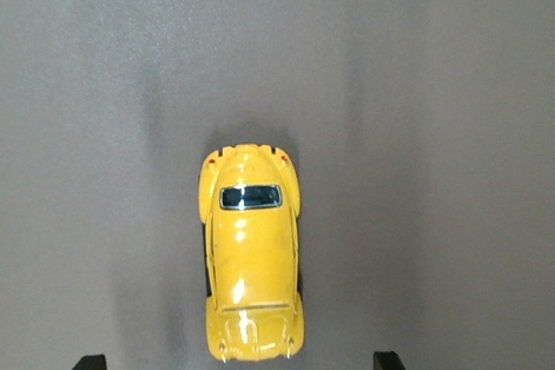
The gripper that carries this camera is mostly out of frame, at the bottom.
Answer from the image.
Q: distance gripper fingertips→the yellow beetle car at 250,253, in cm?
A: About 5.2 cm.
